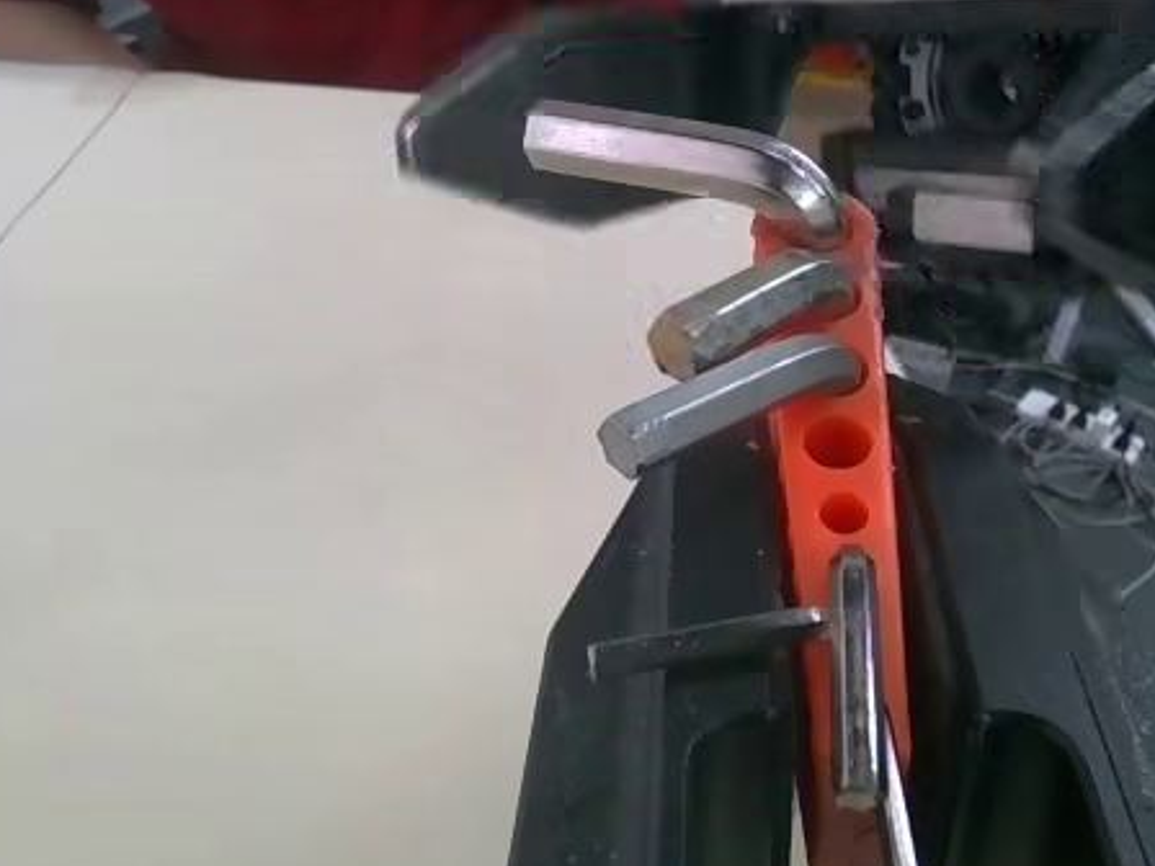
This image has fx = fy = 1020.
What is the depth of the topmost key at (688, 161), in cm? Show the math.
True size ~ 2.8 cm
Edge pixels: (526, 119), (848, 204)
Size in the image = sqrt((848 - 526)**2 + (204 - 119)**2) = 333 px
Depth = focal length * true size / size in the image = 1020 * 2.8 / 333 = 8.6 cm
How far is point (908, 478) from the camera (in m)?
0.076
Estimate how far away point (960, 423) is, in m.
0.082
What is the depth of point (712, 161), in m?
0.085
